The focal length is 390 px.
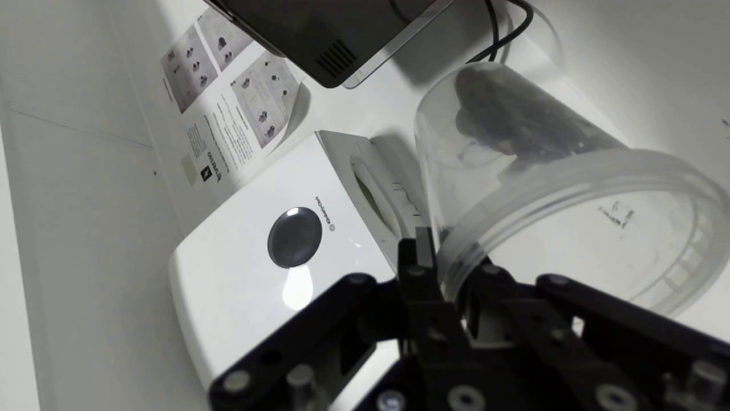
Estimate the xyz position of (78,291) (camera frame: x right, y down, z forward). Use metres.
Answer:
(-0.378, 0.117, 0.527)

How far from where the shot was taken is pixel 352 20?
41.5cm

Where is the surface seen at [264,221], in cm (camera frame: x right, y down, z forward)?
(-12.3, 2.2, 50.9)

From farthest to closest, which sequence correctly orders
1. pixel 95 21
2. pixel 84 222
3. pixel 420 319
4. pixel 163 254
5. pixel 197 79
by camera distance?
pixel 95 21, pixel 197 79, pixel 163 254, pixel 84 222, pixel 420 319

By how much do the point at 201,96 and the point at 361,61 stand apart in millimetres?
478

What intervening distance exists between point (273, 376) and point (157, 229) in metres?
0.714

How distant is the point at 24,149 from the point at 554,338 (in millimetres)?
750

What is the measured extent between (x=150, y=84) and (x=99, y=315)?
0.576 metres

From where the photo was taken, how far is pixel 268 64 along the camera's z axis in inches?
29.05

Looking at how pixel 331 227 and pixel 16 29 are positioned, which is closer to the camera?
pixel 331 227

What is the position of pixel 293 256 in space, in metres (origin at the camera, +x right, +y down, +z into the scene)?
(-0.080, 0.063, 0.479)

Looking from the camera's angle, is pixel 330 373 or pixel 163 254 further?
pixel 163 254

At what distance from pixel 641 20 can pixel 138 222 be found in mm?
732

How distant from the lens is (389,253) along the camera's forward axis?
1.430 ft

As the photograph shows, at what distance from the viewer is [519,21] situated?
1.628ft

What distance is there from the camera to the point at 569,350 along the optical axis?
85 mm

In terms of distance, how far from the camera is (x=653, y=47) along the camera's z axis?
30.0 cm

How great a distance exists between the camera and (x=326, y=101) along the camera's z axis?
2.179 feet

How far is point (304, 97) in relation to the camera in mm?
688

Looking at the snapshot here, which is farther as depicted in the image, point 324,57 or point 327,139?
point 327,139

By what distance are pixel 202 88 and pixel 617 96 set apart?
28.85 inches

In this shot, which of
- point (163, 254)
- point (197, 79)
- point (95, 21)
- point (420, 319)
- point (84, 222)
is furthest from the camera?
point (95, 21)

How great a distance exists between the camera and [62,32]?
815 millimetres
